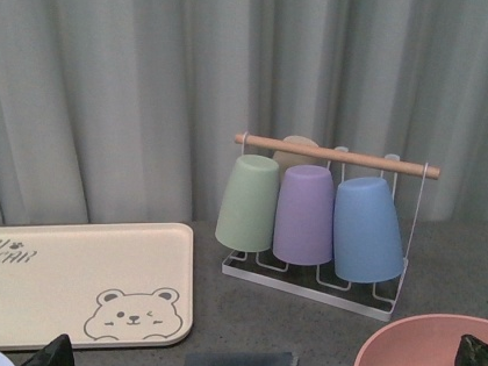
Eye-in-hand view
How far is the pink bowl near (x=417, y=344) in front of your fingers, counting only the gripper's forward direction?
~243 mm
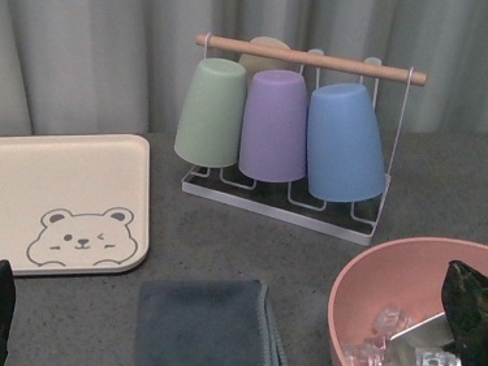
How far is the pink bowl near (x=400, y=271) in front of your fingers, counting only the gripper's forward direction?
~242 mm
